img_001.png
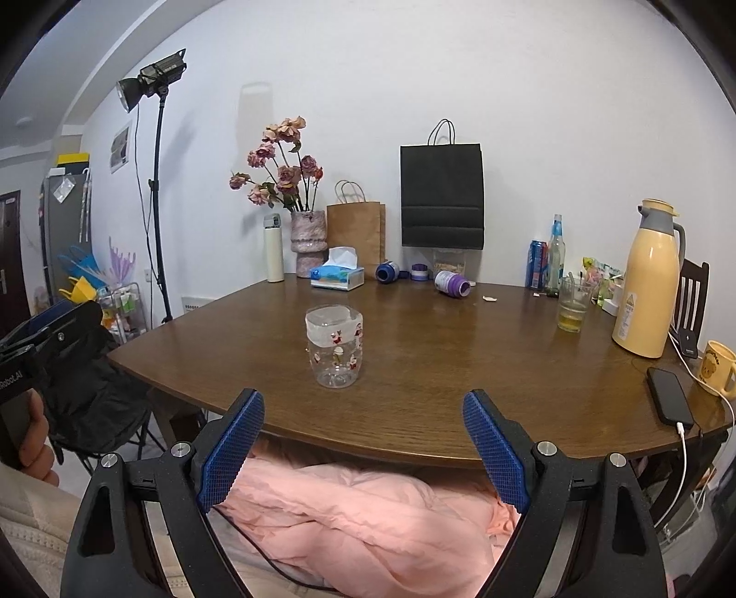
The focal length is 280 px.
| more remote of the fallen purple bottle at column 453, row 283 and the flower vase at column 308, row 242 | flower vase |
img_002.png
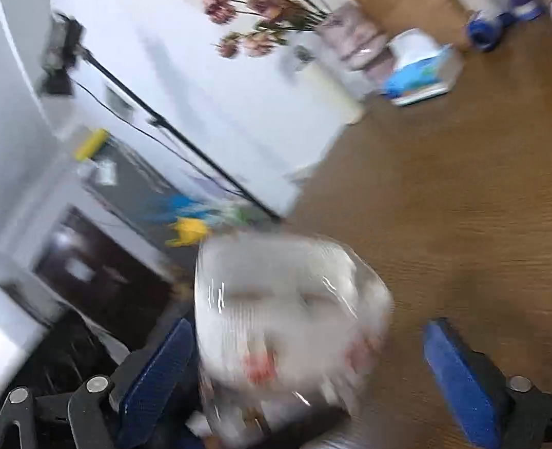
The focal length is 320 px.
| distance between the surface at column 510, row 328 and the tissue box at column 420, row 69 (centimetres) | 45.8 |
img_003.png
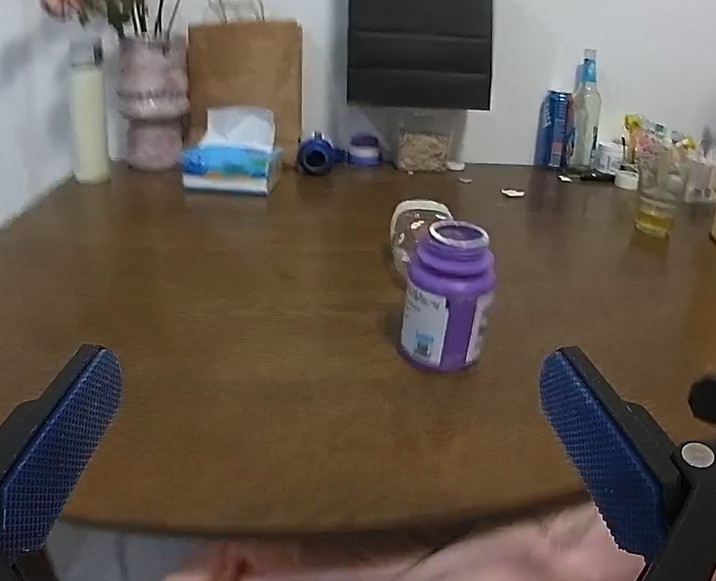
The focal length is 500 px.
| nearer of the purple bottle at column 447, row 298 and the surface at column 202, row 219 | purple bottle at column 447, row 298 |
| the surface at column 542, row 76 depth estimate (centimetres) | 90.9 |
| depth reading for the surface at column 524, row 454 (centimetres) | 28.2 |
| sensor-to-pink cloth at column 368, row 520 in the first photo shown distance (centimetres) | 20.1 |
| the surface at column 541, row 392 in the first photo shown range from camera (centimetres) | 30.7 |
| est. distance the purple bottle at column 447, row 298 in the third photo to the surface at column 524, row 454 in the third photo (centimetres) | 11.5 |
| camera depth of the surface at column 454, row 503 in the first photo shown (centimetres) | 22.4 |
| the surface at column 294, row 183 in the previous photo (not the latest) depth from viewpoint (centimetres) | 157.0 |
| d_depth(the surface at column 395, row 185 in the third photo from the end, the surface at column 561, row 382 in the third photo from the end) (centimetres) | 56.9 |
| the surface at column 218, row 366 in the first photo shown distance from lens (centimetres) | 39.0 |
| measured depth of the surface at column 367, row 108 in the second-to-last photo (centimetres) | 73.4 |
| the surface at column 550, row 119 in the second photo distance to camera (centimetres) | 22.2 |
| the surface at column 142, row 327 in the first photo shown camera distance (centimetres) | 159.9 |
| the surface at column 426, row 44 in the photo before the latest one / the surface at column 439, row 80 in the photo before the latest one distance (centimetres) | 7.9 |
